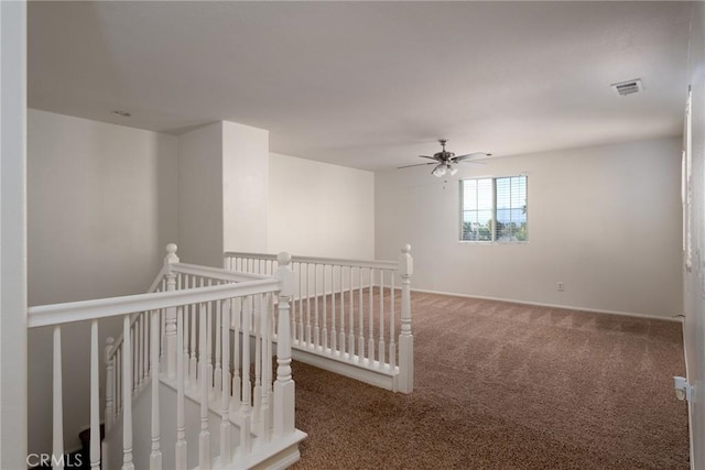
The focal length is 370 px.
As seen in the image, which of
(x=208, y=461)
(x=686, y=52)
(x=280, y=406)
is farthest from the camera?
(x=686, y=52)

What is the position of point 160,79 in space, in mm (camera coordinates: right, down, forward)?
(-1542, -1246, 2996)

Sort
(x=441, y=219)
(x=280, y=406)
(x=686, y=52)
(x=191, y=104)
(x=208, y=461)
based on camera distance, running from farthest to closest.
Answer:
(x=441, y=219), (x=191, y=104), (x=686, y=52), (x=280, y=406), (x=208, y=461)

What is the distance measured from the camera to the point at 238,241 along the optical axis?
4395 mm

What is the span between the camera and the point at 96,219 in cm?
411

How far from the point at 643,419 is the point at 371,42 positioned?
3037 millimetres

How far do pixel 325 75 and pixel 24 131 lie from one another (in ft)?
7.13

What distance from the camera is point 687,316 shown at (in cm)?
287

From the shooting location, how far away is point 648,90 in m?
3.26

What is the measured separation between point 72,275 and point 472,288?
5740mm

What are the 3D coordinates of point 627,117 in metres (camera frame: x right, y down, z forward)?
(2.95, -1.26, 4.01)

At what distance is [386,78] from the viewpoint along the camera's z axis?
9.80 feet

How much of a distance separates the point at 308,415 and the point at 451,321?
286 centimetres

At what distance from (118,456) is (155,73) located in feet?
10.2

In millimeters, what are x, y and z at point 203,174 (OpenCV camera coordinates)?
(-1783, -724, 4461)

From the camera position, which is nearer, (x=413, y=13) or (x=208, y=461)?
(x=208, y=461)

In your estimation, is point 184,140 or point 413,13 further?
point 184,140

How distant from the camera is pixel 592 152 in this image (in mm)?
5438

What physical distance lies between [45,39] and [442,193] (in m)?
5.87

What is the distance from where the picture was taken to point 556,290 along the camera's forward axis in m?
5.78

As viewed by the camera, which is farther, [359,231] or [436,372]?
[359,231]

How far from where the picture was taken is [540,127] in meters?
4.42

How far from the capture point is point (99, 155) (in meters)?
4.12
